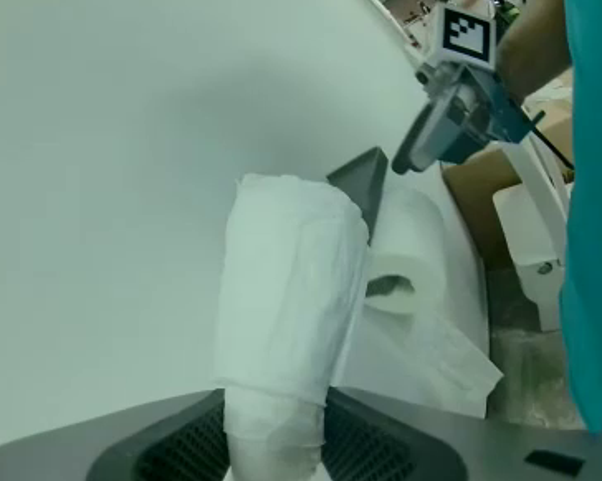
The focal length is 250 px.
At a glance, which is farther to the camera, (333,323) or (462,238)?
(462,238)

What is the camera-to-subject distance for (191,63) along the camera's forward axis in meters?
0.266

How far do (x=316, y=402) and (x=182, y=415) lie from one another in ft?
0.177

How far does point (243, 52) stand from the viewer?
346 mm

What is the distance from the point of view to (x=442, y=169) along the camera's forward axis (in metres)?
0.965

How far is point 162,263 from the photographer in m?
0.177

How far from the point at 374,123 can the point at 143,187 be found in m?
0.584

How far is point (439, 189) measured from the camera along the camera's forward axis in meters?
0.874

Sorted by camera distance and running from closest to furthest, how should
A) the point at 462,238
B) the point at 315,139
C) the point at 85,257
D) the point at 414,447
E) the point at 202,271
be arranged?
the point at 414,447
the point at 85,257
the point at 202,271
the point at 315,139
the point at 462,238

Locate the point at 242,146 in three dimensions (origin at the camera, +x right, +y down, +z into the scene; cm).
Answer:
(-6.5, -10.9, 27.5)

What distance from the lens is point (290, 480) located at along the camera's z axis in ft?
0.283

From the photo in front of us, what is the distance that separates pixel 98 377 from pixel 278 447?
13.1 centimetres

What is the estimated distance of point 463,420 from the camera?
0.207ft

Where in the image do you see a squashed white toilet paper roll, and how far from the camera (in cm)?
(281, 311), 10.0 cm

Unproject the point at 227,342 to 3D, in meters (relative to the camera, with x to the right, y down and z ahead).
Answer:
(-0.031, 0.044, 0.099)

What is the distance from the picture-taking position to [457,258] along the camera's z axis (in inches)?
31.24

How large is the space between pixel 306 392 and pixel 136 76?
31.7 centimetres

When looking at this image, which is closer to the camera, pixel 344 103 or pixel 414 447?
pixel 414 447
